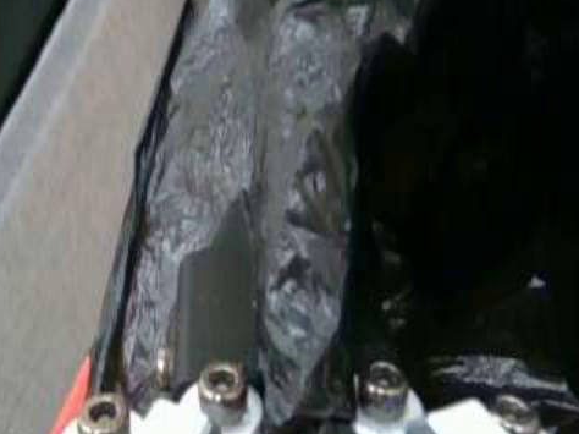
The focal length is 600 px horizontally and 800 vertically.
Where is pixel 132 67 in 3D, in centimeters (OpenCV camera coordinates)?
(-18.2, -12.9, 67.6)

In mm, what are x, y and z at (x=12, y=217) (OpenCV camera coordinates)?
(-230, 0, 471)

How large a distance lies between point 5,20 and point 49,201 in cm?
12.8

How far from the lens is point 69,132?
0.549 metres

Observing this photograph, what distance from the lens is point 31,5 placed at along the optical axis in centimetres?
54.6

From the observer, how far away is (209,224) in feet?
0.388

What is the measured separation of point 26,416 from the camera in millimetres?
476

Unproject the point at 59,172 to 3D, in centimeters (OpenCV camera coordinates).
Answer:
(-21.4, -3.1, 53.3)

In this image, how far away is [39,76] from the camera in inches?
21.37

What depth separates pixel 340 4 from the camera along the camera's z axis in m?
0.117

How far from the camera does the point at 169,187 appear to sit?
4.89 inches

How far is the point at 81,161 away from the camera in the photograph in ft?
1.859

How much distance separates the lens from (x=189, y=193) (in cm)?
12.2
